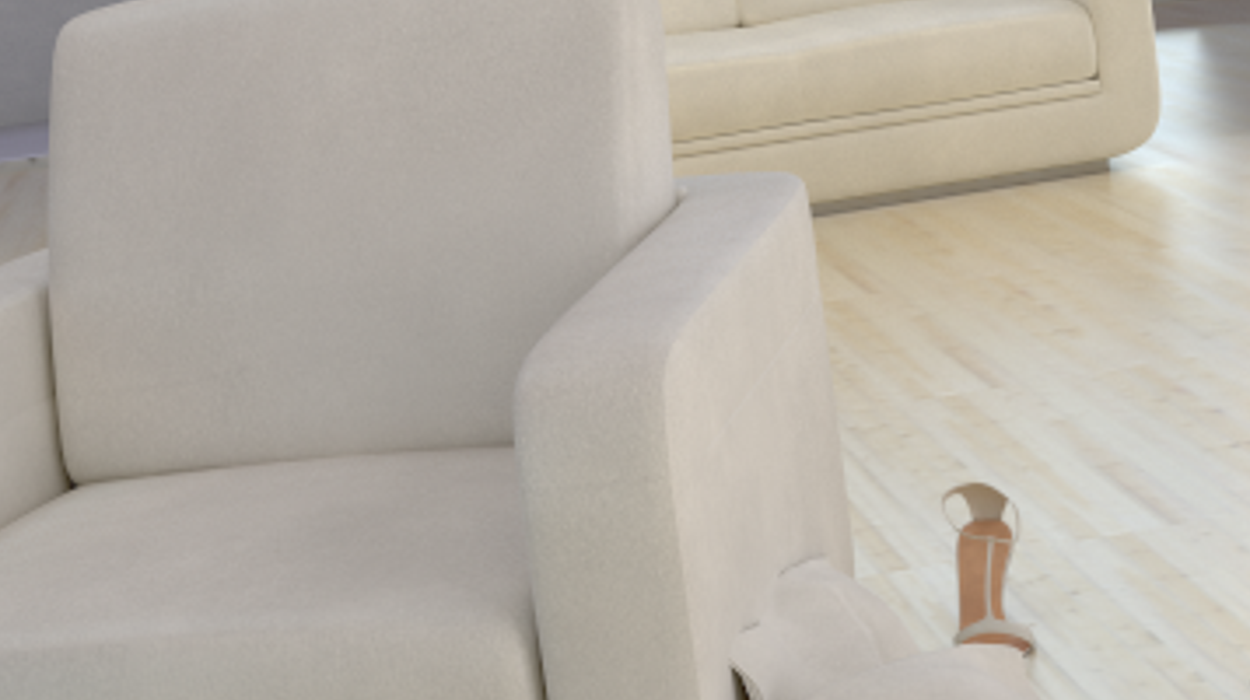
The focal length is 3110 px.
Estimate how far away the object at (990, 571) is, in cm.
350.9
